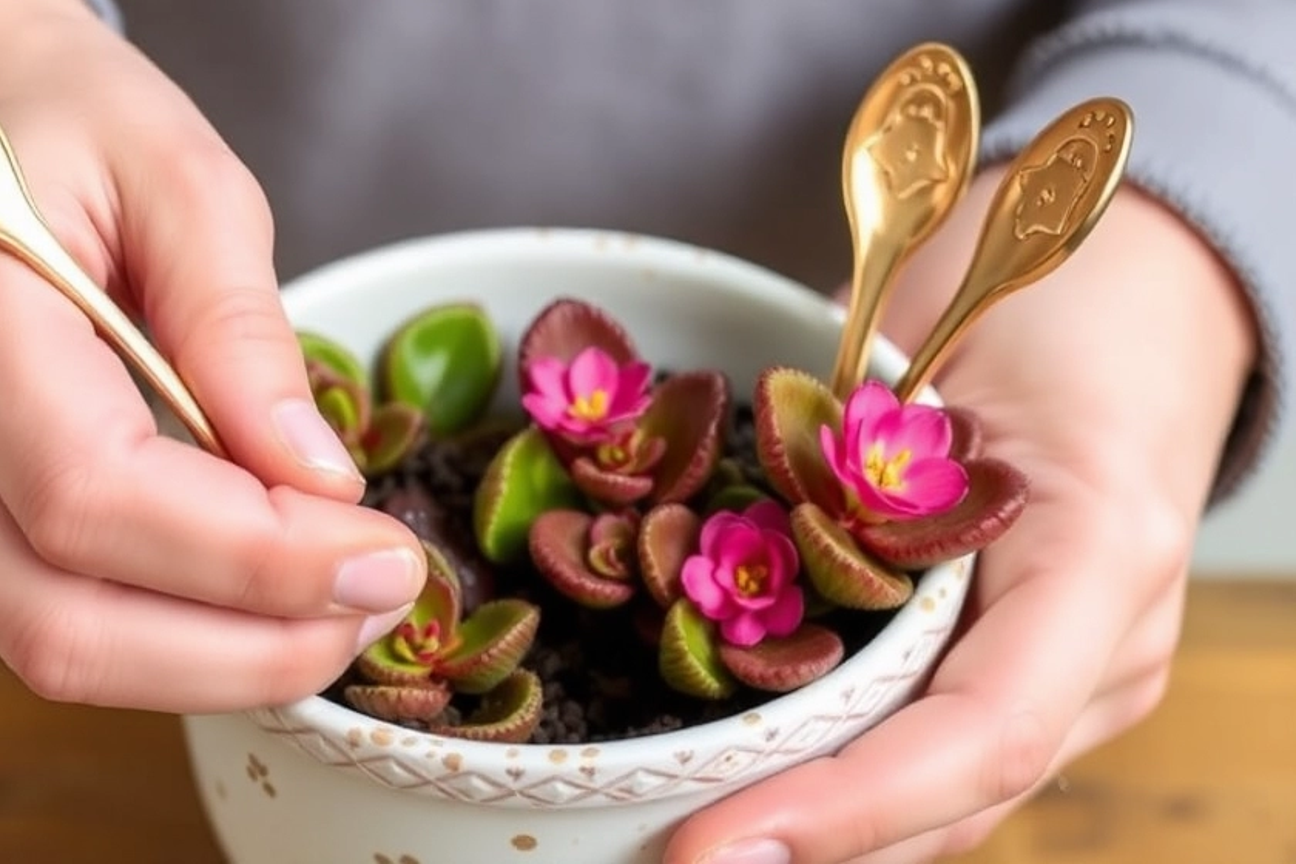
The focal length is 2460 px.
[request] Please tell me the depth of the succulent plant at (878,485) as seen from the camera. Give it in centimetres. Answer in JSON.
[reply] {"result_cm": 43.9}
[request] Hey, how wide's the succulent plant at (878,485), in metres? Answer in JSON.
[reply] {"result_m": 0.048}
